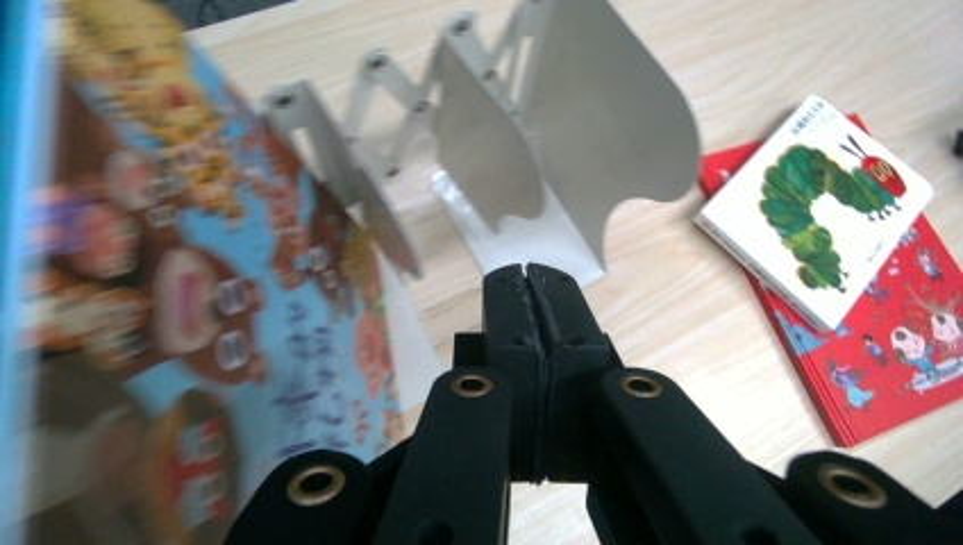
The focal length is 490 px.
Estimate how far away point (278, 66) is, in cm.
41.8
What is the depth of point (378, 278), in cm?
35.7
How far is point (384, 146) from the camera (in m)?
0.403
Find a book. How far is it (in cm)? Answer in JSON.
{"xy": [811, 214], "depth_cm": 38.9}
